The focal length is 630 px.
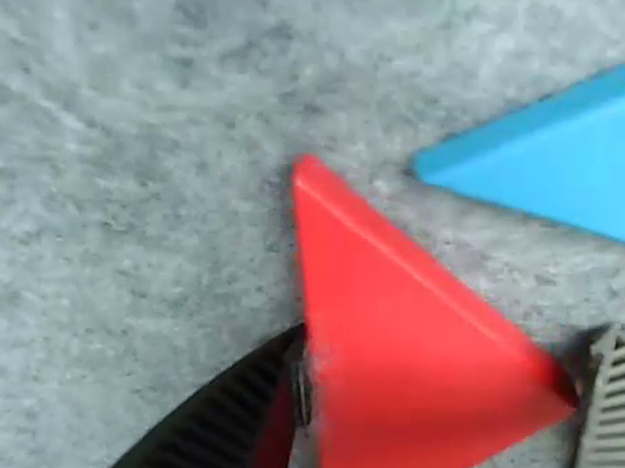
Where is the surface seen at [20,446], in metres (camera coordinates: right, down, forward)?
(-0.067, 0.049, 0.146)

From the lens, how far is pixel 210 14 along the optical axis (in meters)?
0.084

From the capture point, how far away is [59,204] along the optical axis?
0.344 feet

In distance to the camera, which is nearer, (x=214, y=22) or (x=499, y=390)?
(x=214, y=22)

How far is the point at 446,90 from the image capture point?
0.087 m

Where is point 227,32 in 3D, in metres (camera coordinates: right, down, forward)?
(-0.011, -0.027, 0.085)

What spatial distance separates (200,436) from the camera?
0.096m

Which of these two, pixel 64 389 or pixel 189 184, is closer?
pixel 189 184

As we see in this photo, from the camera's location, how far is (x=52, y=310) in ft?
0.391

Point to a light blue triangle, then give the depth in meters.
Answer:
(593, 170), 0.082 meters

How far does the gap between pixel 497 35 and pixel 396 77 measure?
0.014 metres

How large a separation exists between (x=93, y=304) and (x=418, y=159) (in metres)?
0.067

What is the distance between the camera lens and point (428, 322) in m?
0.101

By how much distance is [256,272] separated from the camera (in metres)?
0.109

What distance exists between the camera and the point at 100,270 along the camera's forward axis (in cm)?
11.2

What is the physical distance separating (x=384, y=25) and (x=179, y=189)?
0.134 ft

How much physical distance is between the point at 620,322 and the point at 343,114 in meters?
0.063

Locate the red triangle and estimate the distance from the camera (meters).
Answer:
(406, 338), 0.104 meters

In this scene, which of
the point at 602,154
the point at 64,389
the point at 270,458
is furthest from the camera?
the point at 64,389
